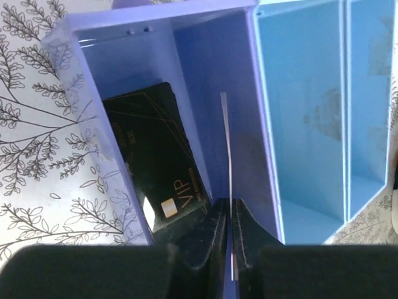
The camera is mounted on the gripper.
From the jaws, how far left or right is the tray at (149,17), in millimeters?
26 millimeters left, more or less.

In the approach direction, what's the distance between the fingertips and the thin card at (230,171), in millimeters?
Looks like 28 millimeters.

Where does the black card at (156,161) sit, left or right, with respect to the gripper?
Left, that's it.

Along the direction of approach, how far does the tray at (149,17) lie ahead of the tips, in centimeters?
Close to 1.8 centimeters.

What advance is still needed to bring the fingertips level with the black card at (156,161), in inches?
Still 1.3 inches.

